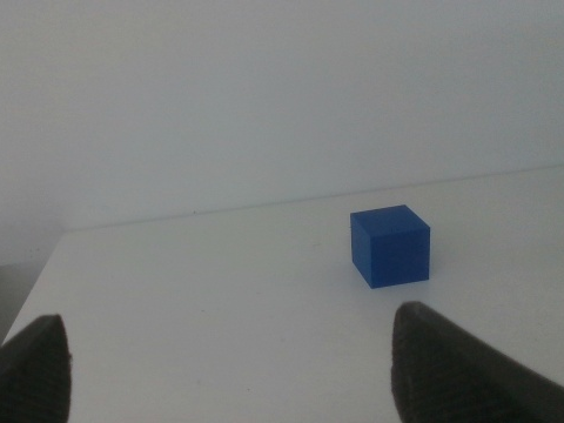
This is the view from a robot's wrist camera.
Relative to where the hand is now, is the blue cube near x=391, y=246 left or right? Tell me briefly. The answer is right.
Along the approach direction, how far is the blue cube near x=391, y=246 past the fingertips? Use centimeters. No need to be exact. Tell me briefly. About 29 centimeters along the axis.
